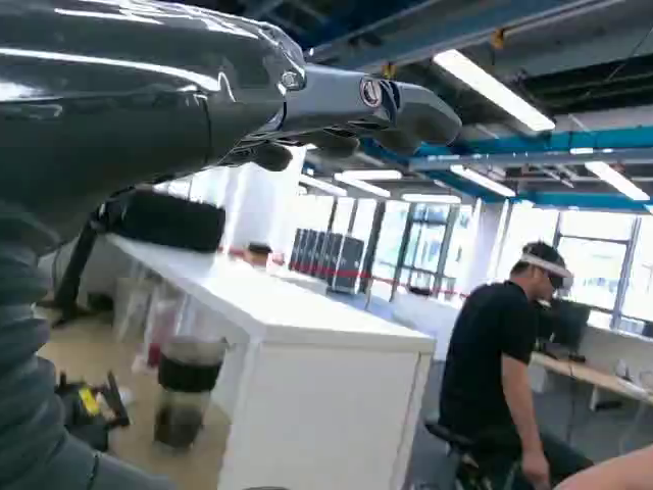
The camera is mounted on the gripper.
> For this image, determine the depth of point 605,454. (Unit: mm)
2016 mm.
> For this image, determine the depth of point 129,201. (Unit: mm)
862 mm.
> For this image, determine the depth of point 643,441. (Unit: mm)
1918 mm.
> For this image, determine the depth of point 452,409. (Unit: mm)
1747 mm.
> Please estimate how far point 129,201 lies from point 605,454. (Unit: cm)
234.4 cm.
